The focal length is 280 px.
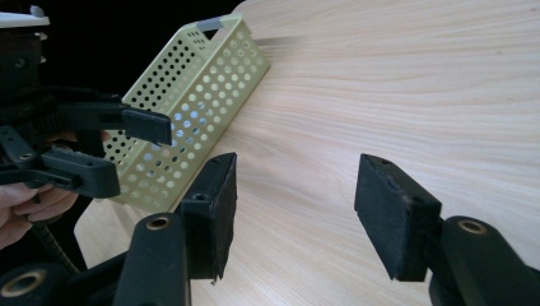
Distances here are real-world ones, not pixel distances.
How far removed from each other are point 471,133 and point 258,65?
281 millimetres

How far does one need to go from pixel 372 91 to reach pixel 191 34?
36.1cm

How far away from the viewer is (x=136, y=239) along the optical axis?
6.1 cm

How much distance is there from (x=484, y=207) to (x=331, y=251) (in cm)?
10.5

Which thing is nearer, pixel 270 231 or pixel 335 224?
pixel 335 224

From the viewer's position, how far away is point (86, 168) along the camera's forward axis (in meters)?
0.15

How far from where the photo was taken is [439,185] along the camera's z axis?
0.20 meters

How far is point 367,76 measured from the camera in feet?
0.95

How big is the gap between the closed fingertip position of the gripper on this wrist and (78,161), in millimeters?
119

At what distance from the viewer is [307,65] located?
1.191 ft

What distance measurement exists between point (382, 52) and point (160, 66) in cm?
40.0

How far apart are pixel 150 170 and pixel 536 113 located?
0.36m

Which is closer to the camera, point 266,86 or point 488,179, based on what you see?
point 488,179

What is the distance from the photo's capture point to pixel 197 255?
0.07 meters

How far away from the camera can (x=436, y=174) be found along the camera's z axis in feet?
0.65

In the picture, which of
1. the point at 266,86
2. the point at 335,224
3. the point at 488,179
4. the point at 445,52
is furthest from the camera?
the point at 266,86

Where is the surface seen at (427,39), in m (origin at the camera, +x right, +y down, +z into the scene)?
(0.155, -0.112, 0.270)

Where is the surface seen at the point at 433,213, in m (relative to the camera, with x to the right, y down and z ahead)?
(0.040, 0.015, 0.067)

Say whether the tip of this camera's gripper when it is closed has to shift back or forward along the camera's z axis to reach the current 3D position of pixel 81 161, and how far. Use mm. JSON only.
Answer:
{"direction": "forward", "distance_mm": 38}

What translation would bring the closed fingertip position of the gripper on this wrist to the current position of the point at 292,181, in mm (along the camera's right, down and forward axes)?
(14, 22, 162)

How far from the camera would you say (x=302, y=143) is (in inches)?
11.56

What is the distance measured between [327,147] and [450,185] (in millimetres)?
109

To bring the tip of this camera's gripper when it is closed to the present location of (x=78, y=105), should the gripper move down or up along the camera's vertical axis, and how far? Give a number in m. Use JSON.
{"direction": "up", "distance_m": 0.044}

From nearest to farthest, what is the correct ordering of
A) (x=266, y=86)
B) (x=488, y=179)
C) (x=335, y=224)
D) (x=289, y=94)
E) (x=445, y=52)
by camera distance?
1. (x=488, y=179)
2. (x=335, y=224)
3. (x=445, y=52)
4. (x=289, y=94)
5. (x=266, y=86)

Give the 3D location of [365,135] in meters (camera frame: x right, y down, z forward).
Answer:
(0.087, -0.016, 0.253)

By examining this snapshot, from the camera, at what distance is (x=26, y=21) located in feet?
0.59

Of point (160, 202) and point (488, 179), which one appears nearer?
point (488, 179)
